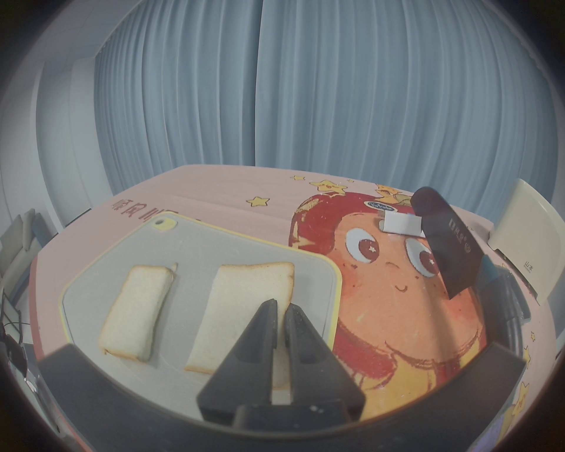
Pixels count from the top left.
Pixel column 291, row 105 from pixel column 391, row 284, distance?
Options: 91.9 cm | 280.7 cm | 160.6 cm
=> 91.9 cm
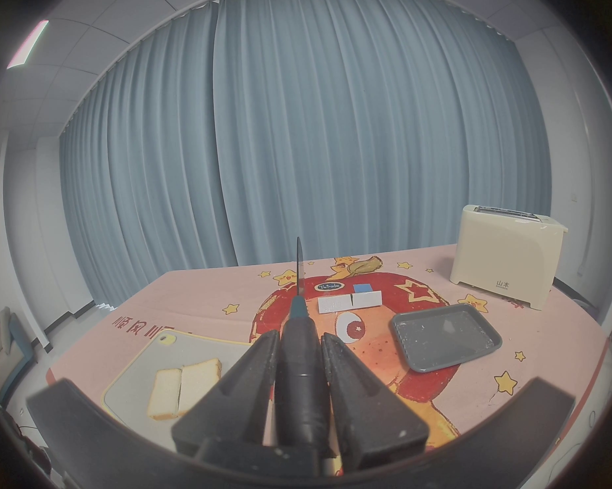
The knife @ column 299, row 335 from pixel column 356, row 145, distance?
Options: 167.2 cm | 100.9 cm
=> 100.9 cm
